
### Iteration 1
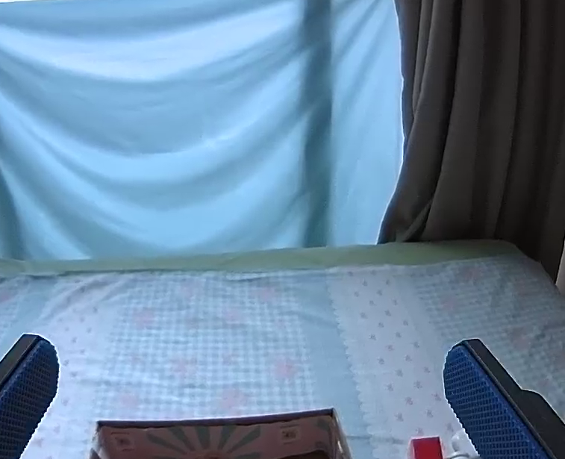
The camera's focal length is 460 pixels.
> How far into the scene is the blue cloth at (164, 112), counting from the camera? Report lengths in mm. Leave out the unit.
1080
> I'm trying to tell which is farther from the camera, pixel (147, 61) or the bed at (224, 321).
pixel (147, 61)
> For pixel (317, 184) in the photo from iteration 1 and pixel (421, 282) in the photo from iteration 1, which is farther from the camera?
pixel (317, 184) in the photo from iteration 1
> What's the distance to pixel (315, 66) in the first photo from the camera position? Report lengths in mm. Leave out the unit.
1060

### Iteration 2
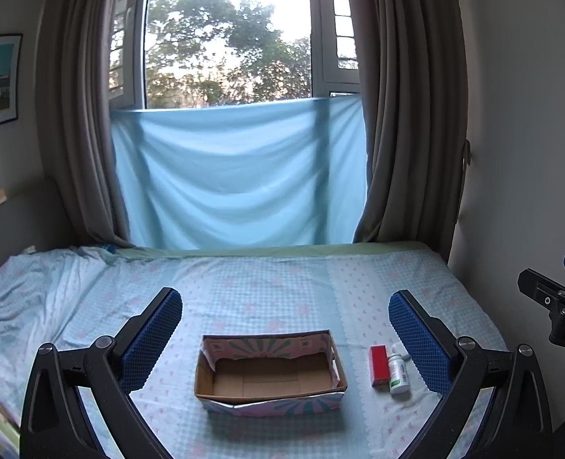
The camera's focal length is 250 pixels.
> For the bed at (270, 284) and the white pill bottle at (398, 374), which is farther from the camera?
bed
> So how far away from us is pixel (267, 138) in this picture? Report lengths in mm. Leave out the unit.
1046
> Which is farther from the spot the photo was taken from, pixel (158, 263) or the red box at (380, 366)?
pixel (158, 263)
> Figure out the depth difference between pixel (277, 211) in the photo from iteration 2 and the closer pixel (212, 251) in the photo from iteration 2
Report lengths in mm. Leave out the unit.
178
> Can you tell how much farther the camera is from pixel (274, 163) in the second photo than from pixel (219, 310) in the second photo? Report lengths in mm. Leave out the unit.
363
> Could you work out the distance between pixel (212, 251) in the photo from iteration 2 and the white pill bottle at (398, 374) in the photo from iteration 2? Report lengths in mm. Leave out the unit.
837
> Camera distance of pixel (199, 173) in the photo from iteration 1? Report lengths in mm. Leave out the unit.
1160
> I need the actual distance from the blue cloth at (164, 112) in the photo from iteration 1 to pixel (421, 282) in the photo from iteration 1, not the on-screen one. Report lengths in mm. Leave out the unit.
721
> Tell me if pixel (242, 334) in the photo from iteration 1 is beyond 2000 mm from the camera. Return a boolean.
False
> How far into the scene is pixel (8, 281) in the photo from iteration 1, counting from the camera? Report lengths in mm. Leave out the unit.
916
